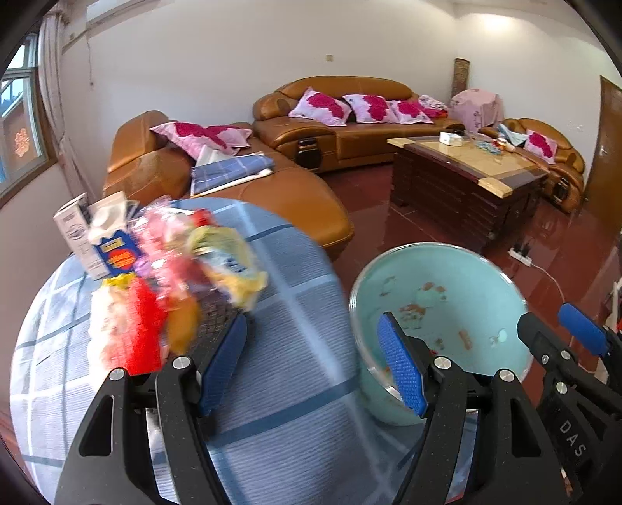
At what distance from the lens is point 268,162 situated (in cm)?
100.5

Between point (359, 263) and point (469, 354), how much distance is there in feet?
2.85

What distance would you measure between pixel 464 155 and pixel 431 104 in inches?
64.23

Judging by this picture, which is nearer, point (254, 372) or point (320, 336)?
point (254, 372)

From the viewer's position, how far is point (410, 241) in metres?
1.25

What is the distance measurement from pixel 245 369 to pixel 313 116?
2.05 meters

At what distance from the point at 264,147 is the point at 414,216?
1117mm

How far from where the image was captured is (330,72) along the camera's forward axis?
7.081 ft

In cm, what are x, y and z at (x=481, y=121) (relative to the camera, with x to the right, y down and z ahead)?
(238.3, -188.0, 234.0)

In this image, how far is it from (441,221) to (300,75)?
7.007ft

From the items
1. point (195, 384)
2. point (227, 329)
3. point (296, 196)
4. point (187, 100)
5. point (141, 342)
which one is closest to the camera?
point (195, 384)

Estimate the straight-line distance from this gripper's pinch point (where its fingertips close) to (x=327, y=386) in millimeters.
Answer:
68

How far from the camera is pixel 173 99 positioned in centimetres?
167.5

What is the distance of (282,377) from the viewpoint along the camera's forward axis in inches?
6.48

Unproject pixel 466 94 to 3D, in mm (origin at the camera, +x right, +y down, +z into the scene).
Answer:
(2355, -2443, 2451)

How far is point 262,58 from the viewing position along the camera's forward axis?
1.80 m

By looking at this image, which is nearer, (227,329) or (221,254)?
(227,329)

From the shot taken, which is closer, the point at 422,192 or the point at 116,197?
the point at 116,197

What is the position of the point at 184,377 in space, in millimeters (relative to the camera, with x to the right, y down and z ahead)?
(-42, 40, 64)

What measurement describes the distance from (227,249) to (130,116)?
254.3 centimetres

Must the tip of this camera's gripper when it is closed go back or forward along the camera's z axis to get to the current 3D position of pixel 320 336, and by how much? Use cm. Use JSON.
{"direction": "forward", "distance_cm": 6.1}

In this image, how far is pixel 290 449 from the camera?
4.78 inches

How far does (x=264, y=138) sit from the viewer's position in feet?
5.62

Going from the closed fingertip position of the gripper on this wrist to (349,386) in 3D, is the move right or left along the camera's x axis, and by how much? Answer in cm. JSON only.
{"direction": "right", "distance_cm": 2.9}

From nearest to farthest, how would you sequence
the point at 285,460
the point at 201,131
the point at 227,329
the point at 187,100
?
1. the point at 227,329
2. the point at 285,460
3. the point at 201,131
4. the point at 187,100

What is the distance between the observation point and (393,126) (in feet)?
6.21

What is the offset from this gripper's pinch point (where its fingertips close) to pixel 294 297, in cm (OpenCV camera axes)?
(-1.6, 0.5, 9.3)
